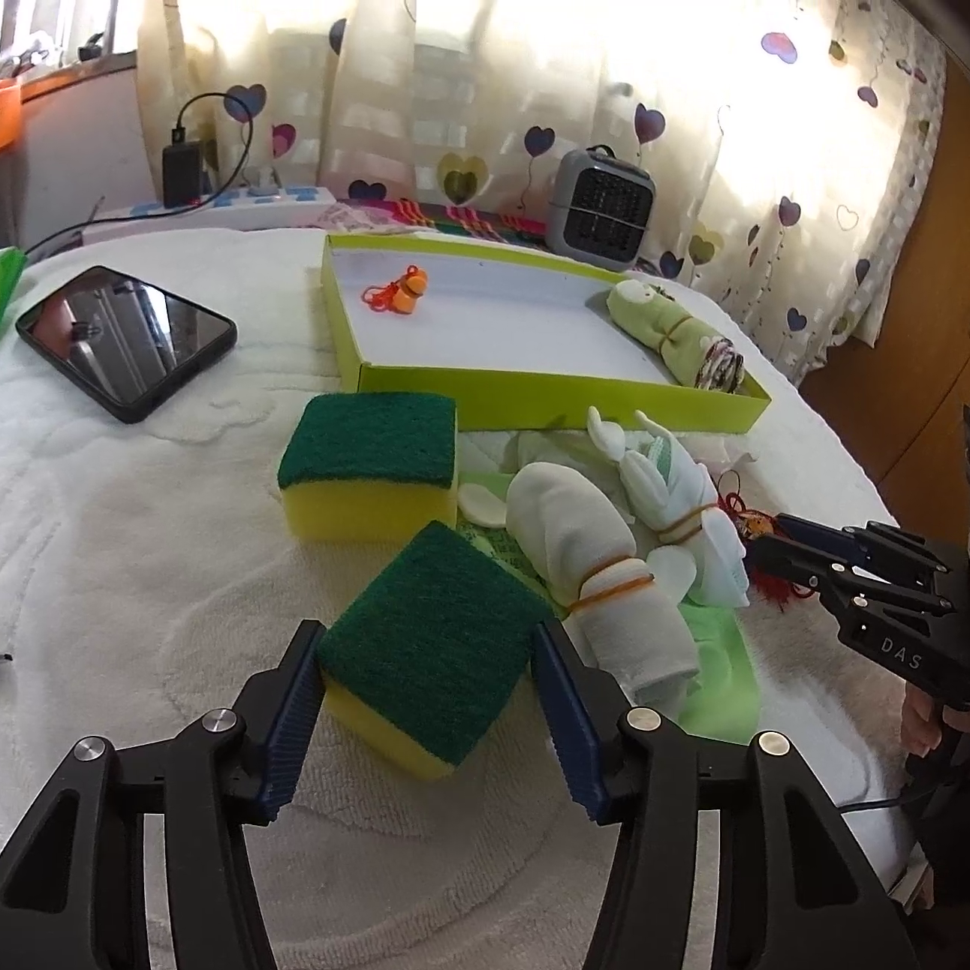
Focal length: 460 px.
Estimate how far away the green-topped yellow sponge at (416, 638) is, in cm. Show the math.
True span: about 4.6 cm
Edge pixels: (358, 596), (505, 703)
Span in pixels = sqrt((505 - 358)^2 + (703 - 596)^2) = 182 px
Distance = focal length * true span / span in pixels = 460 * 4.6 / 182 = 11.6 cm
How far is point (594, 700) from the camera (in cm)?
8.3
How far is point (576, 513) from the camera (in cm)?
13.9
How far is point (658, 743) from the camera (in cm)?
6.8
